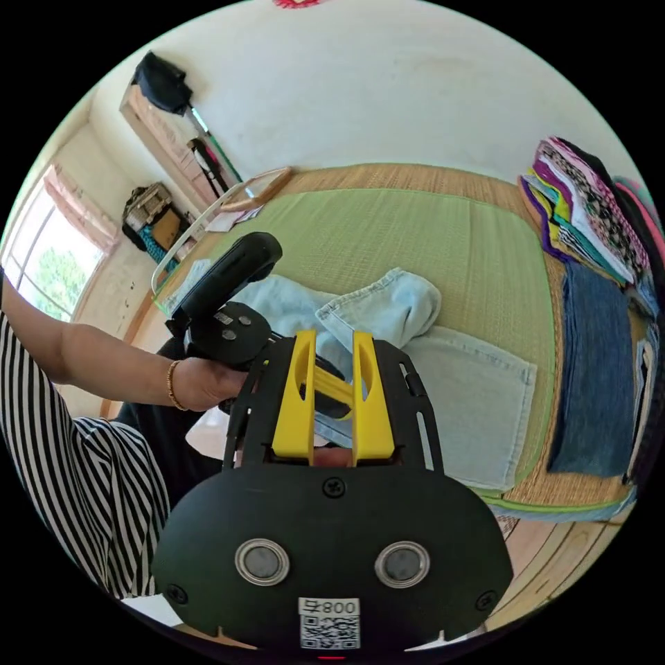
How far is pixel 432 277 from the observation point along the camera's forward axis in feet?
1.28

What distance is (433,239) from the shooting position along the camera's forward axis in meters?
0.43

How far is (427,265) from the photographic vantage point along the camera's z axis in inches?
16.00

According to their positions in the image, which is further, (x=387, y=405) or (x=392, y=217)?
(x=392, y=217)

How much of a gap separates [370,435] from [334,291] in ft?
1.34

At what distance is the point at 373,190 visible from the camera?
23.35 inches

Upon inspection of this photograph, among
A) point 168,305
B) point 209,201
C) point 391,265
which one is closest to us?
point 391,265

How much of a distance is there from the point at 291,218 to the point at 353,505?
2.635 feet

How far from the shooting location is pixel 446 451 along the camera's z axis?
249 mm

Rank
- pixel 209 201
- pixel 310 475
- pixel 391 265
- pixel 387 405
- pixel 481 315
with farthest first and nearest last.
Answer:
pixel 209 201
pixel 391 265
pixel 481 315
pixel 387 405
pixel 310 475

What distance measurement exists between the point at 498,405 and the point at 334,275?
44.7cm

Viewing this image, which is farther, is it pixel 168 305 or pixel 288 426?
pixel 168 305

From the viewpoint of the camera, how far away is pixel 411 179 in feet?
1.90

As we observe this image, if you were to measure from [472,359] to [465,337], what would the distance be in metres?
0.04

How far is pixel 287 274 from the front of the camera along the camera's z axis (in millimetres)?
516

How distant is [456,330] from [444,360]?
7.4 cm

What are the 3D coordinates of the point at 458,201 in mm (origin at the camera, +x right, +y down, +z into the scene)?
(418, -451, 467)

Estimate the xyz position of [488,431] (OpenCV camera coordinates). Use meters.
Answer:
(0.257, 0.156, 0.235)

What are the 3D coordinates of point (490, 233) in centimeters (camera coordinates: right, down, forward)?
(44.4, -29.5, 39.0)

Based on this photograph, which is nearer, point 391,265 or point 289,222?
point 391,265

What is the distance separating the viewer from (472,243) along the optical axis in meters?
0.39

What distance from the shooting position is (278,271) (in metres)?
0.53

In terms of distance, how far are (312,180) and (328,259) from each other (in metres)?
0.63
